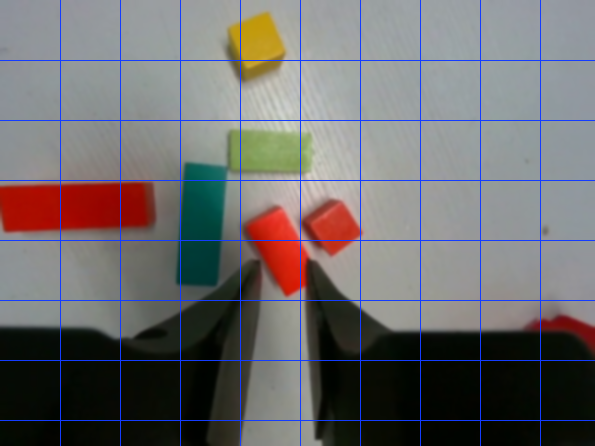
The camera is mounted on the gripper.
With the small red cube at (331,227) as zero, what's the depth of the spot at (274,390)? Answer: Roughly 3.4 centimetres
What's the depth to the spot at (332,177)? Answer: Roughly 24.3 centimetres
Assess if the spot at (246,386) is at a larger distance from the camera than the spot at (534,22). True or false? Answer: False
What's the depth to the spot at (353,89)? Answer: Roughly 23.8 centimetres
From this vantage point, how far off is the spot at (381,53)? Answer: Roughly 23.7 centimetres
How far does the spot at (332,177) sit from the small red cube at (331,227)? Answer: Roughly 4.0 centimetres
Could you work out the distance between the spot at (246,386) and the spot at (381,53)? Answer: Roughly 21.6 centimetres
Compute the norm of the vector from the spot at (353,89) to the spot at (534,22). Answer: Roughly 13.8 centimetres
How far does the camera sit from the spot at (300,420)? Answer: Roughly 26.1 centimetres
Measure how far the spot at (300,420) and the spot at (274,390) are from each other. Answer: Roughly 3.1 centimetres
